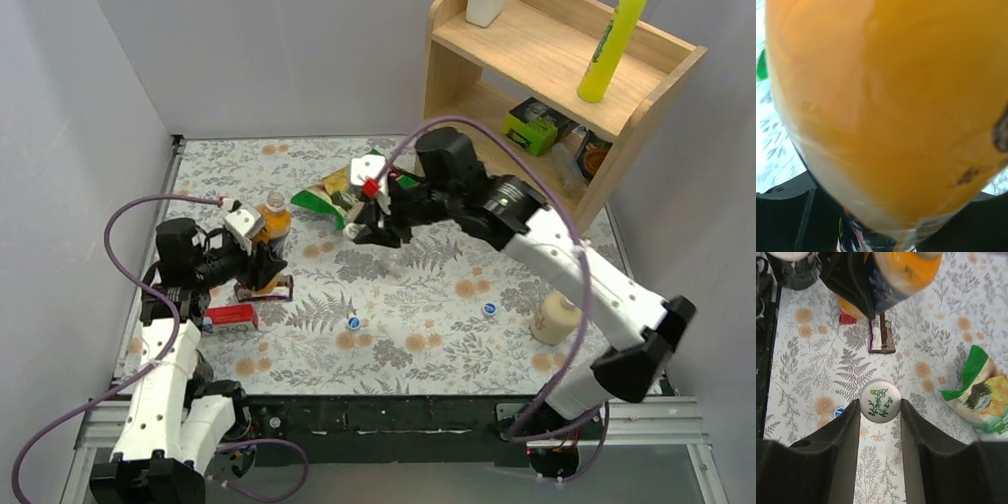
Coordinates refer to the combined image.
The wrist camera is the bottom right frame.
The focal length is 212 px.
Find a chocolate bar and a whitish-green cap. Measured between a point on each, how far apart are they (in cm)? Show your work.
Chocolate bar: pixel (882, 334), depth ≈ 48.9 cm
Whitish-green cap: pixel (880, 401), depth ≈ 14.5 cm
Offset in the image plane ≈ 11.4 cm
Depth offset = 48.9 - 14.5 = 34.4 cm
Total distance = √(offset in the image plane² + depth offset²) = √(11.4² + 34.4²) = 36.2 cm
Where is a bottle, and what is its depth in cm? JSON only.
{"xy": [899, 268], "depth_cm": 16.9}
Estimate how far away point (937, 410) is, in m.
0.487
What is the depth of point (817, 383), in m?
0.453
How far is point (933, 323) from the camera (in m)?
0.541
